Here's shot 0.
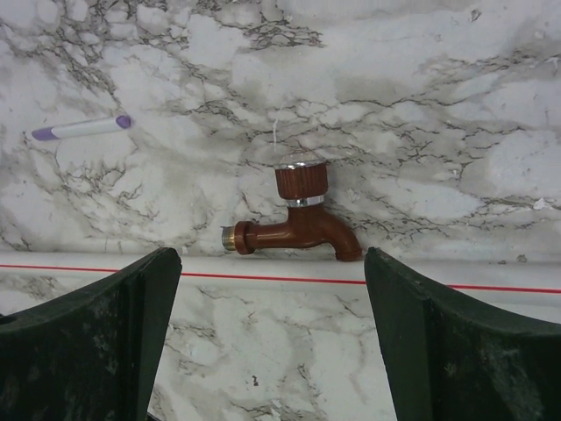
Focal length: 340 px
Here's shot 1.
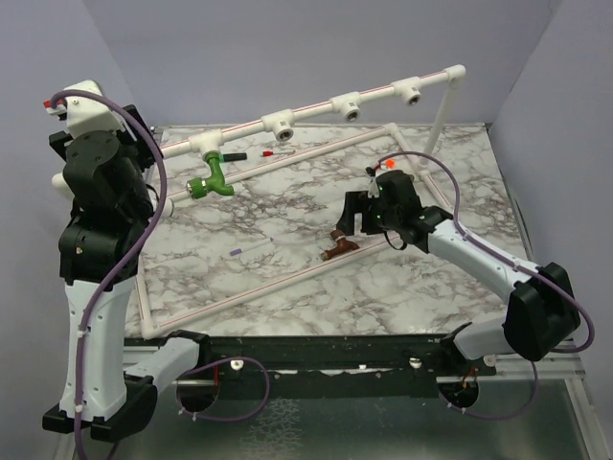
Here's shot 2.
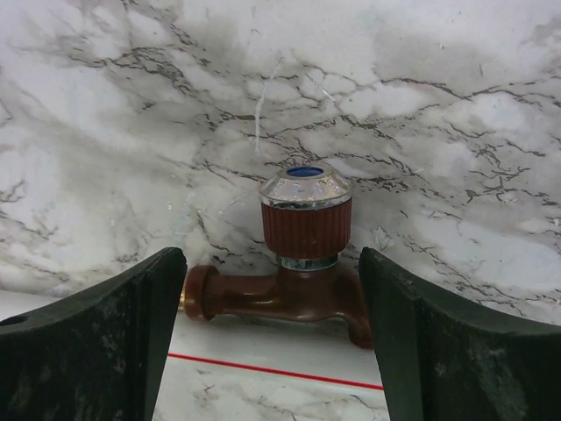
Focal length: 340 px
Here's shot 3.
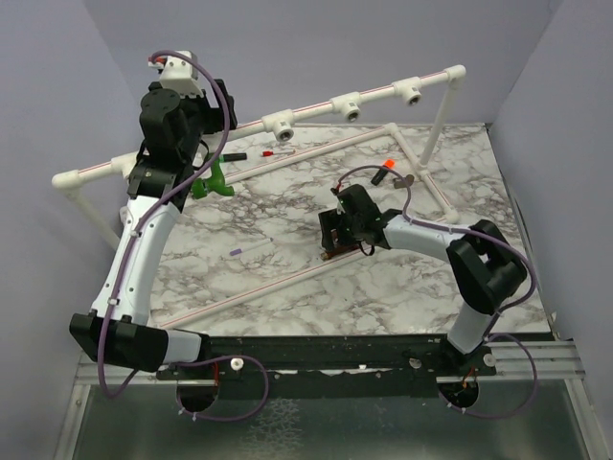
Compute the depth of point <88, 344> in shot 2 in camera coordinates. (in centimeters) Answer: 7.8
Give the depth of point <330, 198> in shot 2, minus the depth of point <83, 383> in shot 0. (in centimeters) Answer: 5.0
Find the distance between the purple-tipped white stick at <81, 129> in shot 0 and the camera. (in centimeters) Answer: 34.3
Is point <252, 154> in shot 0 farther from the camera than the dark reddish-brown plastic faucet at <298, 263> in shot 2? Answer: yes
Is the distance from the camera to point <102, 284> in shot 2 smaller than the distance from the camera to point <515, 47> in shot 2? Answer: yes
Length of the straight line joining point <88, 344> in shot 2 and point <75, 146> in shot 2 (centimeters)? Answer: 13.9
